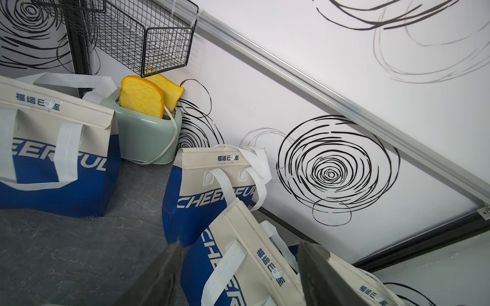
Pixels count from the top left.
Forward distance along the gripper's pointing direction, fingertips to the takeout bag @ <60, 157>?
169 millimetres.
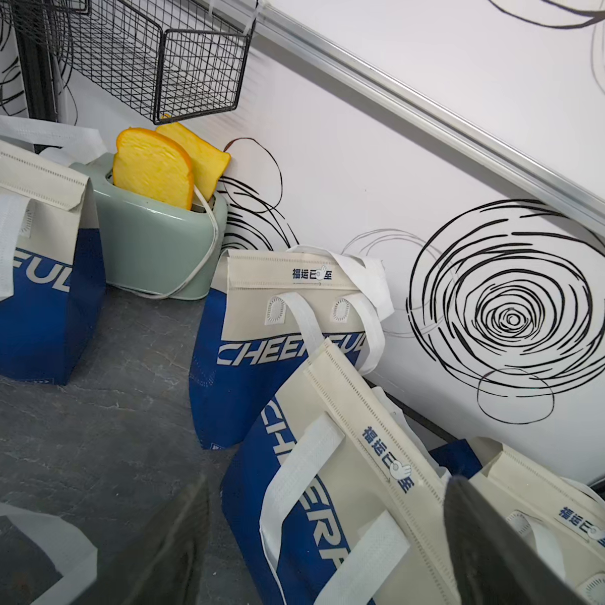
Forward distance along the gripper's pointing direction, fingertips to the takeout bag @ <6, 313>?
243 millimetres.
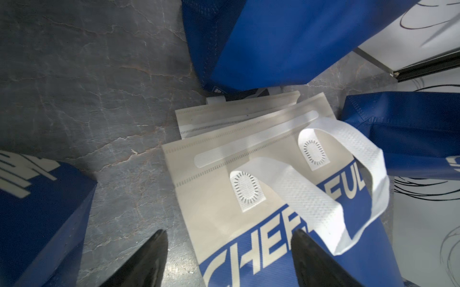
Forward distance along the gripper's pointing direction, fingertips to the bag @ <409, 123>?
188 millimetres.
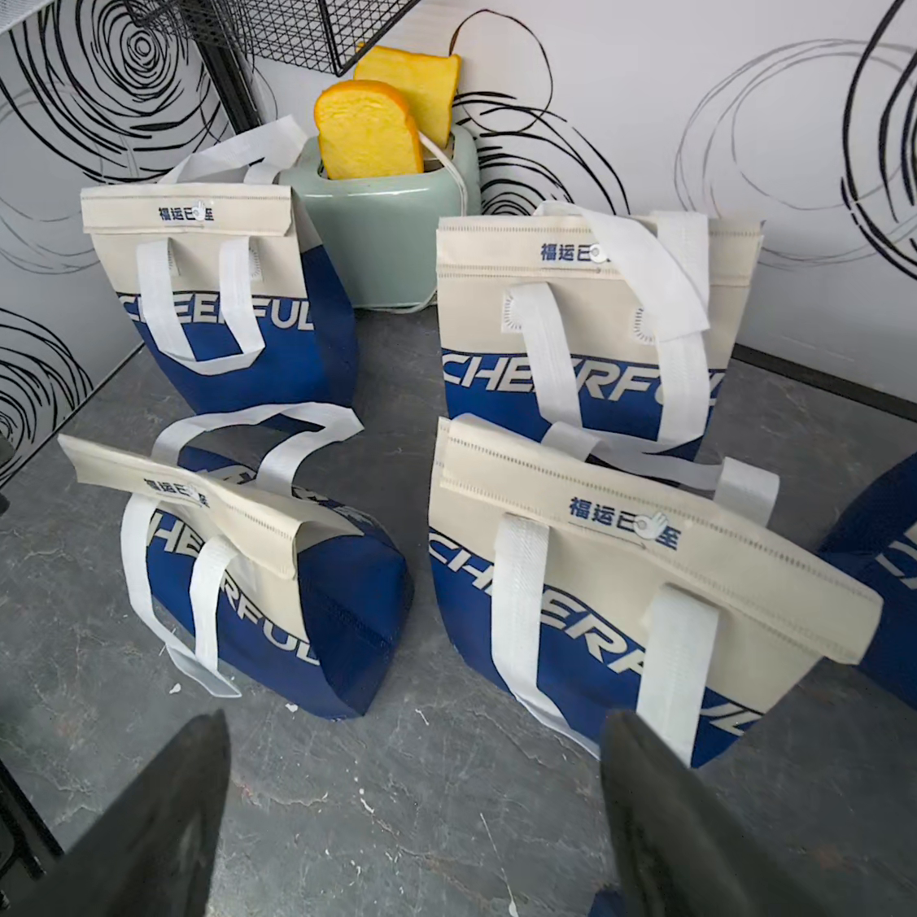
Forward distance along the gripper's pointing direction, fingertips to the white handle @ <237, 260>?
381 millimetres.
